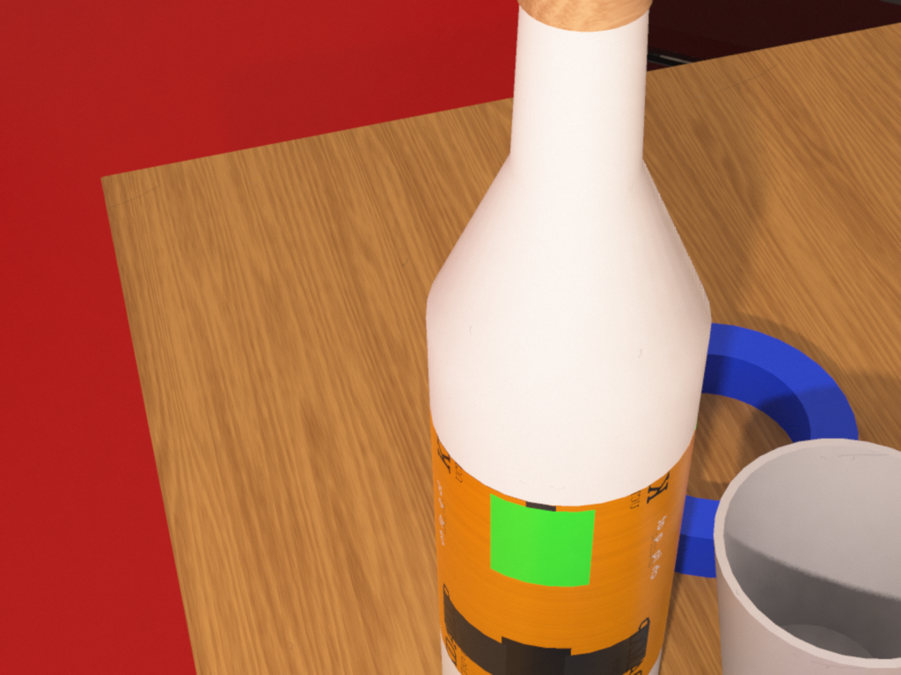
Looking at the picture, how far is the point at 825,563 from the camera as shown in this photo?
0.514m

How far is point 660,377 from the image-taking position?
368 millimetres

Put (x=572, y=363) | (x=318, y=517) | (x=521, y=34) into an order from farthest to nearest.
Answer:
1. (x=318, y=517)
2. (x=572, y=363)
3. (x=521, y=34)

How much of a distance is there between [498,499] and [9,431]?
4.093ft

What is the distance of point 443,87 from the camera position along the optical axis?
195.7 cm

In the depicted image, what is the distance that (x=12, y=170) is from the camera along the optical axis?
185.3cm

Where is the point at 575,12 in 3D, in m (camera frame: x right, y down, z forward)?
(0.026, -0.068, 0.308)

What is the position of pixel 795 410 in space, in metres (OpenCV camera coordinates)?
(0.139, 0.029, 0.588)

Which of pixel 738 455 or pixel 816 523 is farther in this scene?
pixel 738 455

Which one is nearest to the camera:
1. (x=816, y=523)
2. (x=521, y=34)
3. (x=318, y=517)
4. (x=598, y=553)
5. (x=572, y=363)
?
(x=521, y=34)

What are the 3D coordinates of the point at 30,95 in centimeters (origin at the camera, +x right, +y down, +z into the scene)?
(-56.3, -32.5, 196.3)

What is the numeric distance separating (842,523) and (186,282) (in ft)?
1.050

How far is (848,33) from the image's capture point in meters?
0.800

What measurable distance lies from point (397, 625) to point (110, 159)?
1425mm

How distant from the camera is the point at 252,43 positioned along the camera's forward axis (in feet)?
6.684

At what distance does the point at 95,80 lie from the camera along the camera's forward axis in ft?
6.509

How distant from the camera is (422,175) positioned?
0.723 m

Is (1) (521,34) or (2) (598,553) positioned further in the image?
(2) (598,553)

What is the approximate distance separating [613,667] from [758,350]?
192mm

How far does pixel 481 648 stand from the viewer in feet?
1.498

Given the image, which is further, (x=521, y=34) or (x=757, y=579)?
(x=757, y=579)

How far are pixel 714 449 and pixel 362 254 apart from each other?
0.192 m

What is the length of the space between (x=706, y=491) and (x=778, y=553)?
0.076 m
